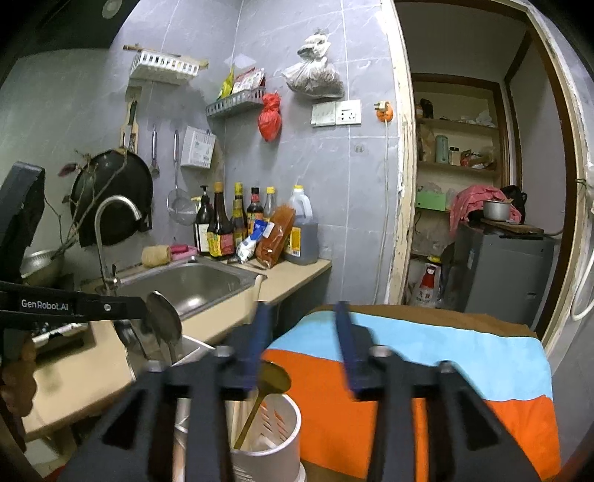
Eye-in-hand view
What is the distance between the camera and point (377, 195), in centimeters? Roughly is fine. Somewhere near 66cm.
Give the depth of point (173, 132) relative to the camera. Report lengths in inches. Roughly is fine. The camera is 28in from point (173, 132).
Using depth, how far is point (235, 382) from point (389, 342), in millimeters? It comes to 334mm.
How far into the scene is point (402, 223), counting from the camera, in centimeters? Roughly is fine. 65cm, roughly.
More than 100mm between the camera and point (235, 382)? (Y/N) N.
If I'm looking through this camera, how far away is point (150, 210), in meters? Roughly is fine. The camera is 0.67m from point (150, 210).
